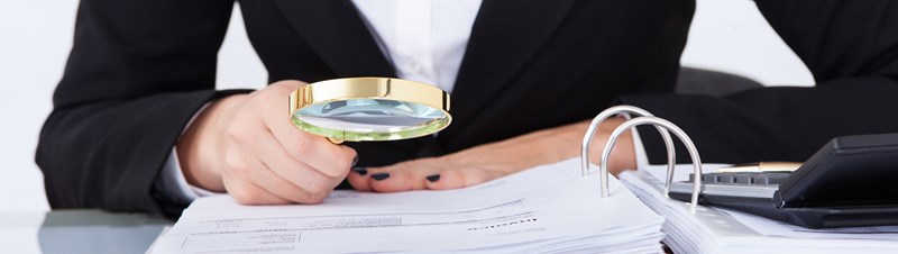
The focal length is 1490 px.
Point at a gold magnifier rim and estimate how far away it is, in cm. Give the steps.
Pixel: (370, 92)
Edges: (290, 102), (448, 106)
Apparent span = sqrt((448 - 290)^2 + (106 - 102)^2) = 158 px
True span: about 9.3 cm
Depth = focal length * true span / apparent span = 1490 * 9.3 / 158 = 87.7 cm
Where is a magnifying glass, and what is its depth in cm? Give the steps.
Pixel: (369, 109)
Edges: (290, 108), (448, 109)
Apparent span = sqrt((448 - 290)^2 + (109 - 108)^2) = 158 px
True span: about 9.7 cm
Depth = focal length * true span / apparent span = 1490 * 9.7 / 158 = 91.5 cm
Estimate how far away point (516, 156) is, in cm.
131.0
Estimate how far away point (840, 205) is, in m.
0.888
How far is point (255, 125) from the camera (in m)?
1.091
